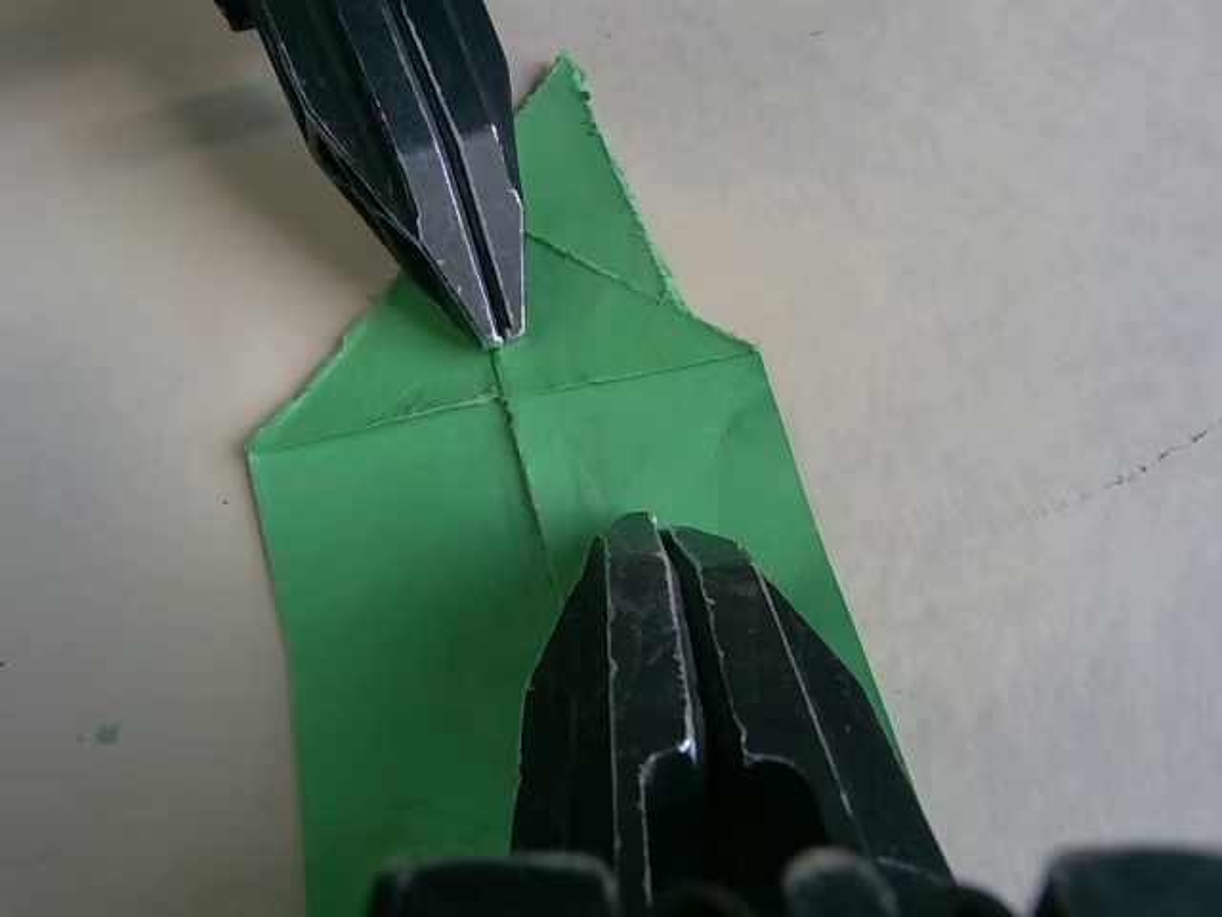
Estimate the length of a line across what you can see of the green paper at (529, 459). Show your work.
Real span ≈ 7.8 cm
Endpoints: (270, 559), (762, 370)
Span in pixels = sqrt((762 - 270)^2 + (559 - 370)^2) = 527 px
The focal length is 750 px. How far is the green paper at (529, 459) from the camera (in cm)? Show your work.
Distance from the camera = focal length * real span / span in pixels = 750 * 7.8 / 527 = 11.1 cm
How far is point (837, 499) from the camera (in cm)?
10.9
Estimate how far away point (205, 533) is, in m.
0.104
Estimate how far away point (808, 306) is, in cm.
12.2
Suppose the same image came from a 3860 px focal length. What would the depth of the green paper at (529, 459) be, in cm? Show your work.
Distance from the camera = focal length * real span / span in pixels = 3860 * 7.8 / 527 = 57.1 cm
